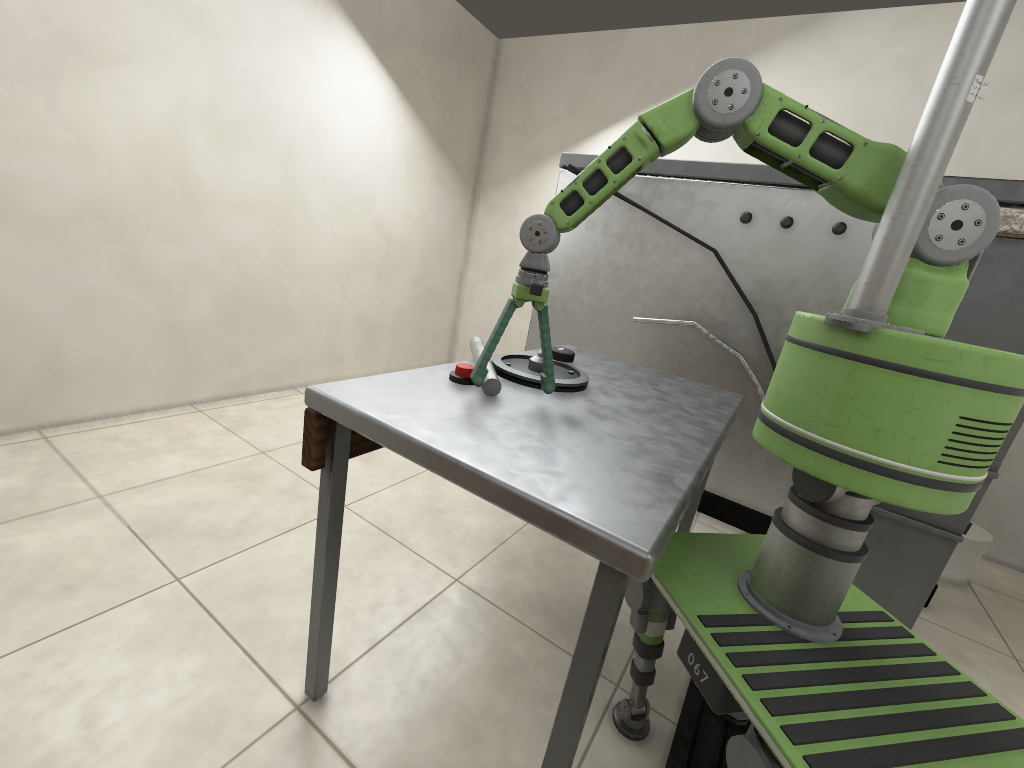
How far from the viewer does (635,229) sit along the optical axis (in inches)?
93.29

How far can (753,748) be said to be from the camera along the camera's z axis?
2.269 ft

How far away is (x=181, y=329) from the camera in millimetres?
2320

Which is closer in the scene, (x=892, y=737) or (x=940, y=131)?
(x=940, y=131)

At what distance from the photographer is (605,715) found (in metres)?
1.19

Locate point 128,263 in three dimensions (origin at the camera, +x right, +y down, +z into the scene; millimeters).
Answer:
(-1761, -553, 2059)

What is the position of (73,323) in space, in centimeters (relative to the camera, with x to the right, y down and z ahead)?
(-192.0, -26.5, 196.3)

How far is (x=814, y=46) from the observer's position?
8.358ft

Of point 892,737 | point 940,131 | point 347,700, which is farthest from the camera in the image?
point 347,700

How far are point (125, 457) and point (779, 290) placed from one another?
2967 millimetres

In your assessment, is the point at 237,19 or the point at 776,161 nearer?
the point at 776,161

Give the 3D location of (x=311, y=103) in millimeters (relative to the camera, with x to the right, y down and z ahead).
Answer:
(-1127, -1576, 2520)

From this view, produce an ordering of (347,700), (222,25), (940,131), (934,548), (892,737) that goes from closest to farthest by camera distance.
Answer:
(940,131), (892,737), (347,700), (934,548), (222,25)

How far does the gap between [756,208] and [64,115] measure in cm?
290.9

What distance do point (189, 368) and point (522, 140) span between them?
9.357 ft

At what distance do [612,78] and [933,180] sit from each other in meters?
3.12

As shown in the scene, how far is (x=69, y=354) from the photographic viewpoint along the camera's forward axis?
198.3 centimetres

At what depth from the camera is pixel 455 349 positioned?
167.20 inches

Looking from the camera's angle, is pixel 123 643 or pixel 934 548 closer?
pixel 123 643

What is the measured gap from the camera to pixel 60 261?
1.87 metres

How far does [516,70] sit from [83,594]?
4.00 metres

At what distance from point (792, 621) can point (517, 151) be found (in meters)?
3.64

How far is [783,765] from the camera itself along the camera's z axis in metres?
0.64
